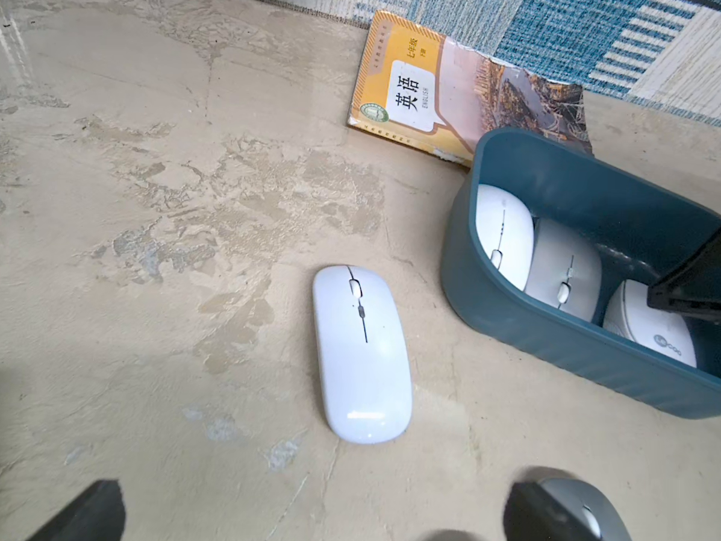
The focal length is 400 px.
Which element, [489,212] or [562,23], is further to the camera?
[562,23]

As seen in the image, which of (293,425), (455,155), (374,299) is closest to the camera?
(293,425)

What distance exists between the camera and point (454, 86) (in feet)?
1.467

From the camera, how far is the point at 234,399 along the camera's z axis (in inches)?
8.97

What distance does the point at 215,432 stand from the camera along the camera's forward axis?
0.216 meters

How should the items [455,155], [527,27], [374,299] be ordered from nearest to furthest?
1. [374,299]
2. [455,155]
3. [527,27]

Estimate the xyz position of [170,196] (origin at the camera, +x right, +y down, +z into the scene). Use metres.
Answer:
(-0.140, -0.051, 0.283)

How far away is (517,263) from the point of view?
31.0 centimetres

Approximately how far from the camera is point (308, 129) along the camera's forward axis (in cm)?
36.4

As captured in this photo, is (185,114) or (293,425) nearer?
(293,425)

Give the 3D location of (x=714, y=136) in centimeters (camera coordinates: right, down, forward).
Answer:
(46.6, -16.7, 59.1)

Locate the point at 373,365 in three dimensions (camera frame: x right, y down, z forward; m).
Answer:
(0.006, 0.052, 0.238)

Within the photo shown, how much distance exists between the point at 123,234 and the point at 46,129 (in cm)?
11.0

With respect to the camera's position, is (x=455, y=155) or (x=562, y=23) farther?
(x=562, y=23)

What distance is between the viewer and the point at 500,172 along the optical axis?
0.351m

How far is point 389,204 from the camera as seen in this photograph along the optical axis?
1.133 ft

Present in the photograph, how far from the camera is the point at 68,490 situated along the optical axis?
18.2 cm

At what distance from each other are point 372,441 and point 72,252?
21.5cm

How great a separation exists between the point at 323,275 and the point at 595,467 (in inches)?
8.34

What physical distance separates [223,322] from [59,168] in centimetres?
16.2

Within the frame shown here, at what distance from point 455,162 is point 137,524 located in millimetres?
358

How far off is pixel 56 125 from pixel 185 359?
206mm

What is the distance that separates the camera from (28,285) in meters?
0.222
